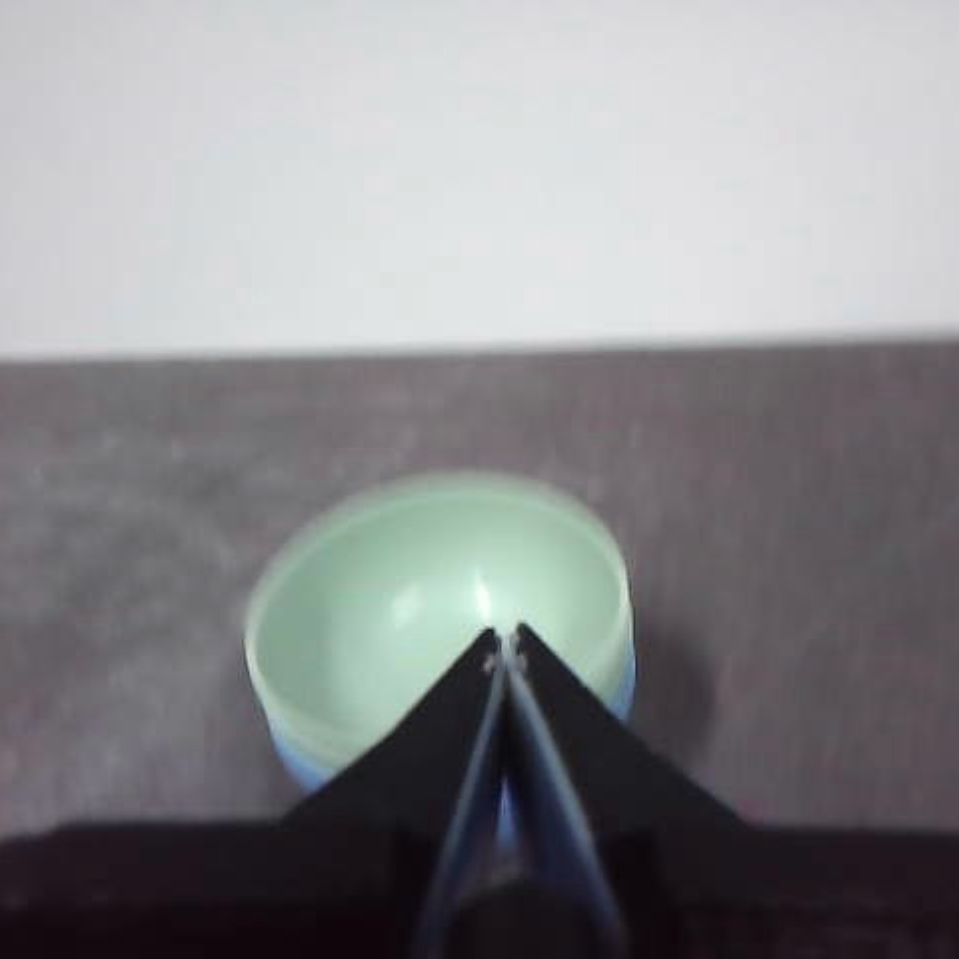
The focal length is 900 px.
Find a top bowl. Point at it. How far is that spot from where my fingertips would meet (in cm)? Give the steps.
Where the fingertips would meet: at (506, 650), depth ≈ 13.4 cm
Top bowl: at (382, 590), depth ≈ 38.0 cm
Forward = object depth - fingertip depth = 38.0 - 13.4 = 24.6 cm
Right of the fingertips ≈ -5.3 cm
Down from the fingertips ≈ 2.2 cm
Total distance = √(forward² + right² + down²) = √(24.6² + (-5.3)² + 2.2²) = 25.3 cm
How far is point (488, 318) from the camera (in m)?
0.79
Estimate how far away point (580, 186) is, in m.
0.71
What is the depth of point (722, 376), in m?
0.69
